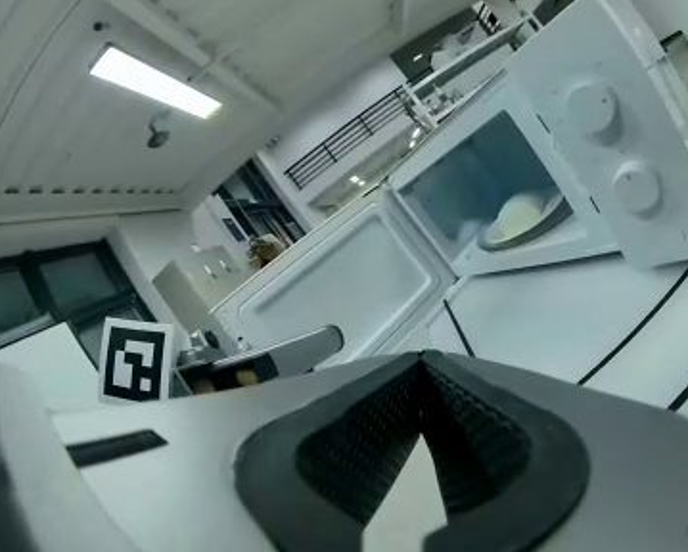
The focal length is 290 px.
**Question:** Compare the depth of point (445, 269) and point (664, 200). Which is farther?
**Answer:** point (445, 269)

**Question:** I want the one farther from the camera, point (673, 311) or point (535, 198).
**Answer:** point (535, 198)

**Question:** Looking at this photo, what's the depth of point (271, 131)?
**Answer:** approximately 3.498 m

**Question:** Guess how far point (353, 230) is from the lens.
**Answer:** approximately 0.500 m

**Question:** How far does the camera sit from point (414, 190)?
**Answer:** approximately 0.512 m

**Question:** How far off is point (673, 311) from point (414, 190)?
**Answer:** approximately 0.440 m

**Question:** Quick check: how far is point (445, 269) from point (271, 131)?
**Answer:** approximately 3.673 m

